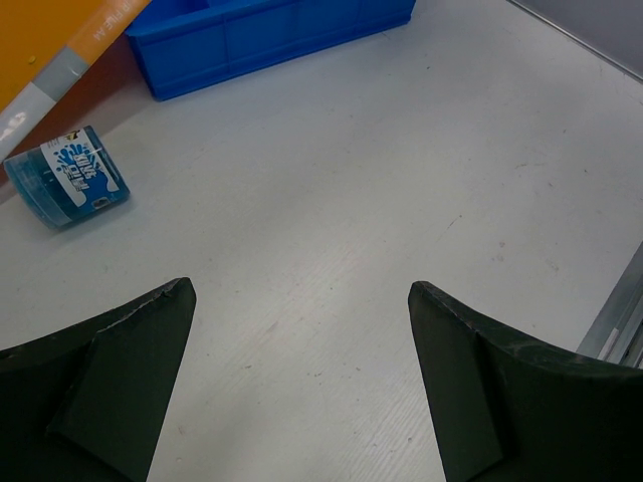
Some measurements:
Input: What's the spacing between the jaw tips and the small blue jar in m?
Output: 0.254 metres
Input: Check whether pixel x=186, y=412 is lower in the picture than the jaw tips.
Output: yes
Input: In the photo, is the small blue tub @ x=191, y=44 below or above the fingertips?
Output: above
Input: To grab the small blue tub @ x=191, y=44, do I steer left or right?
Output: left
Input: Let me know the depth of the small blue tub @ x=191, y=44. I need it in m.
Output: 0.377 metres
